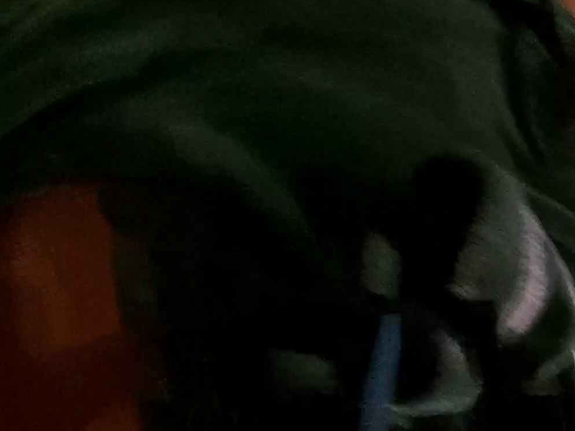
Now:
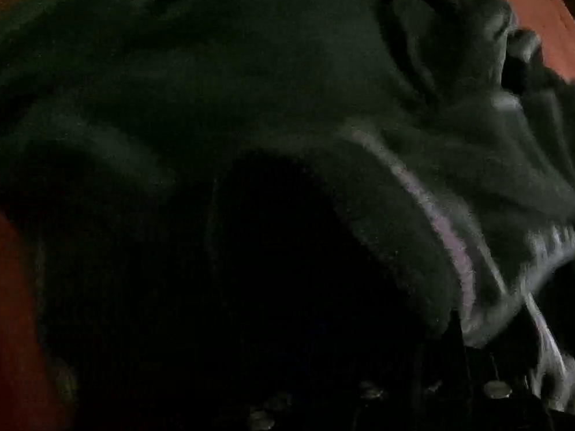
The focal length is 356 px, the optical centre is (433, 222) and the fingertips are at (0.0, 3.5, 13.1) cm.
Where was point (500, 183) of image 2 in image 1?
out of view
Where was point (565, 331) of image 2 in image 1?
out of view
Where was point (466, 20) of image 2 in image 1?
out of view
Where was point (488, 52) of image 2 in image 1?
out of view
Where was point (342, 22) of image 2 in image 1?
[470, 54]
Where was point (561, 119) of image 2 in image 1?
out of view
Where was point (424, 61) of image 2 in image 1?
[537, 110]
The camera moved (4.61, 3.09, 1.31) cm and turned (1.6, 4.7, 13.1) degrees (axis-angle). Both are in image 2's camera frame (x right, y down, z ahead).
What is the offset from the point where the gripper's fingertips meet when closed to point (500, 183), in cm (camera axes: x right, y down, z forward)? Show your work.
In image 1: out of view, so can't triangulate
Depth by eye ~ 20.1 cm
Right of the camera = (x - centre x) * depth / focal length = (500 - 433) * 20.1 / 356 = 3.8 cm
Down from the camera = (y - centre y) * depth / focal length = (183 - 222) * 20.1 / 356 = -2.2 cm
Offset = (right, down, depth) - fingertips = (3.8, -2.2, 20.1) - (0.0, 3.5, 13.1) = (3.8, -5.7, 7.0) cm
Would the fingertips close on that exact spot? no
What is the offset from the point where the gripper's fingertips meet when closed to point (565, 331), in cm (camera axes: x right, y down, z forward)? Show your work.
In image 1: out of view, so can't triangulate
Depth by eye ~ 28.2 cm
Right of the camera ~ 11.5 cm
Down from the camera ~ 9.5 cm
Offset = (right, down, depth) - fingertips = (11.5, 9.5, 28.2) - (0.0, 3.5, 13.1) = (11.5, 6.0, 15.1) cm
Would the fingertips close on that exact spot? no
